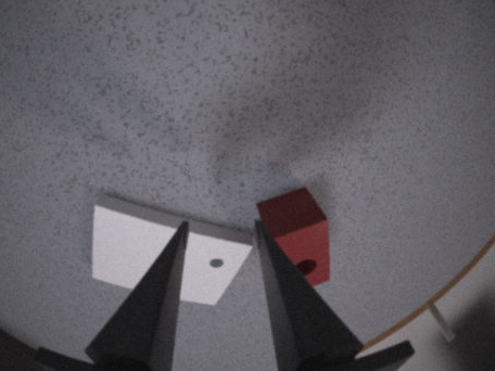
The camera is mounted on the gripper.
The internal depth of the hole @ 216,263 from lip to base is 0.008 m.
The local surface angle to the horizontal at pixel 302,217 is 90 deg.
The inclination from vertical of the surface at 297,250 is 90 deg.
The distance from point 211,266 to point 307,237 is 0.081 m.
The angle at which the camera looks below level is 58 deg.
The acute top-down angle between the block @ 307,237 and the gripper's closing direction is 72 deg.
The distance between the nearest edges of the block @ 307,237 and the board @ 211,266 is 0.011 m.
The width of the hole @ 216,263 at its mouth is 0.011 m.
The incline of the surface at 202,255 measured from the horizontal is 0 deg.
